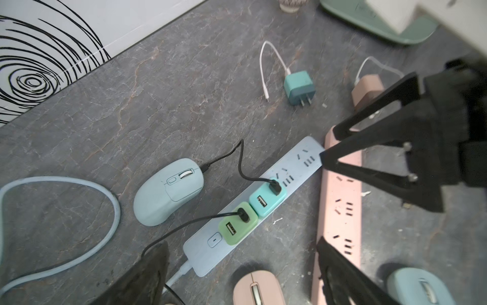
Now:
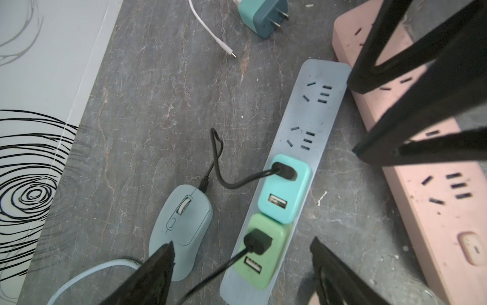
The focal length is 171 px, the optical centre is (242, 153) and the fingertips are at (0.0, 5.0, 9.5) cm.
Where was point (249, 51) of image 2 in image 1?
[278, 104]
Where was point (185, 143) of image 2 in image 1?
[204, 132]
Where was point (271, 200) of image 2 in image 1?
[258, 198]
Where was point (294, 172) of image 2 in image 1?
[279, 190]
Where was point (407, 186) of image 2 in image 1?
[326, 235]
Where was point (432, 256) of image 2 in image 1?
[319, 283]
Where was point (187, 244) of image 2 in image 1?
[175, 201]
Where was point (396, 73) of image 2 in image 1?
[347, 173]
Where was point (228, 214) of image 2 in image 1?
[211, 198]
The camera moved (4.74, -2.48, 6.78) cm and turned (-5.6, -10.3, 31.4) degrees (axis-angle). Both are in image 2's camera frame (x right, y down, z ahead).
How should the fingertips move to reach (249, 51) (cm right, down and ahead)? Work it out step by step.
Same point in image 1: (278, 104)
Lens distortion: small, but non-square pixels can throw off triangulation
Depth by eye ≈ 22.4 cm
Right of the camera ≈ 0.9 cm
Down from the camera ≈ -12.4 cm
From the fingertips = (right, down, depth) - fingertips = (0.9, -12.4, 22.4) - (0.0, 5.0, 9.5) = (0.9, -17.4, 12.9) cm
Between the fingers? no
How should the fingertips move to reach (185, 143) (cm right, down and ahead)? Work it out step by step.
Same point in image 1: (204, 132)
Lens distortion: small
Without the rotation = (204, 132) rotated by (5.6, 10.3, -31.4) degrees = (224, 131)
Shift in x = 224 - 185 = 39 px
Pixels from centre = 224 - 242 = -18 px
Depth = (focal length * move right - pixels from centre * move ahead) / shift = (171 * 4.74 - (-18) * 6.78) / 39 = (810.54 - (-122.04)) / 39 = 932.58 / 39 = 23.9 cm
Right of the camera ≈ -7.8 cm
Down from the camera ≈ -1.2 cm
From the fingertips = (right, down, depth) - fingertips = (-7.8, -1.2, 23.9) - (0.0, 5.0, 9.5) = (-7.8, -6.2, 14.4) cm
Between the fingers? no
